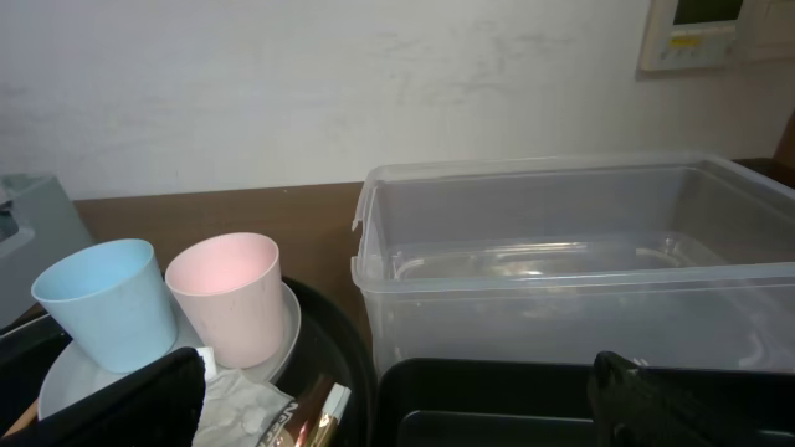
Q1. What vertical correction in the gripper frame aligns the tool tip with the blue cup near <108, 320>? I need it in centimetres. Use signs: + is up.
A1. -10.4

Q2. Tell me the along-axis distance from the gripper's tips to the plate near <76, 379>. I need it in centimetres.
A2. 15.3

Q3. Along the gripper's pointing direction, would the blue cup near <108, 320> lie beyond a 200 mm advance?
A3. no

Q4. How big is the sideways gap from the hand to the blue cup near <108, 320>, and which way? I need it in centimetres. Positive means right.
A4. -19.7

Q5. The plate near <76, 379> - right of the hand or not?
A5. no

